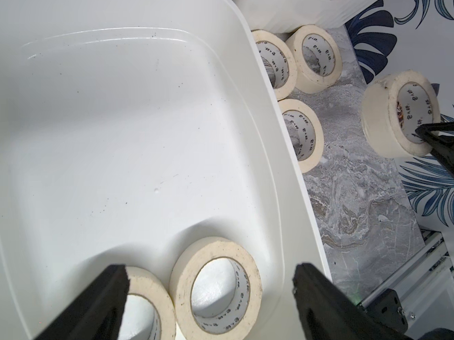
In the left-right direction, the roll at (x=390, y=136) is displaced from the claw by 25.2 cm right.
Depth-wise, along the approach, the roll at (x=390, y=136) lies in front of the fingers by 23.3 cm.
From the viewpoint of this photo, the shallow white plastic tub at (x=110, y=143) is 30.0 cm away.
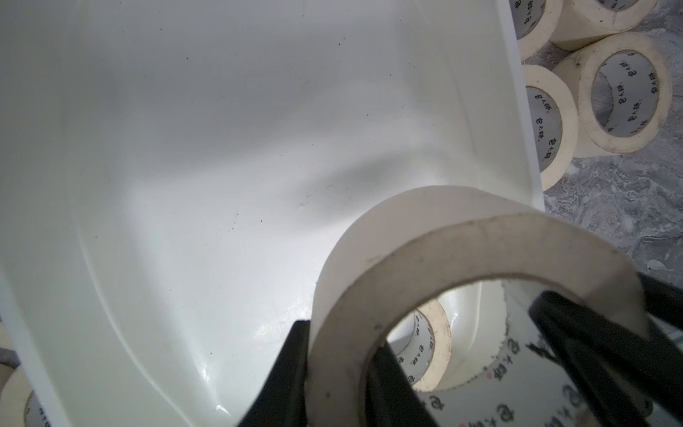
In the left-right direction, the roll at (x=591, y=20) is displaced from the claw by 24.3 cm right.
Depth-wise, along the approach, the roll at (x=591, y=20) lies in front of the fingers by 21.1 cm.
